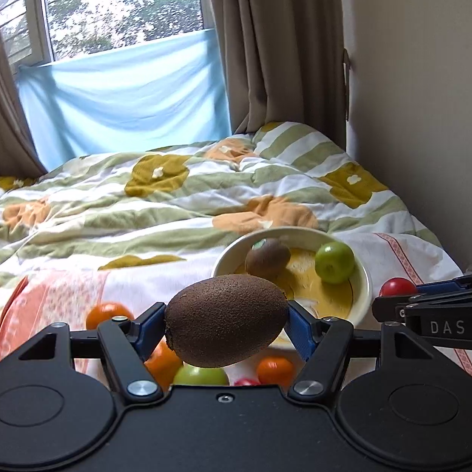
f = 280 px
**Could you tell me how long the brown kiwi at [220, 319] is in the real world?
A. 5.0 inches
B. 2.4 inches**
B

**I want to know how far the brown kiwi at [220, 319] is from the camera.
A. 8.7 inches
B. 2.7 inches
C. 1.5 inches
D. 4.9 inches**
D

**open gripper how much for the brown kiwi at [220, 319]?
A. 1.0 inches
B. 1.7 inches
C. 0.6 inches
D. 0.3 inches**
B

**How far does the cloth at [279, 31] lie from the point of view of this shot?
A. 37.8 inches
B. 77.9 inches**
A

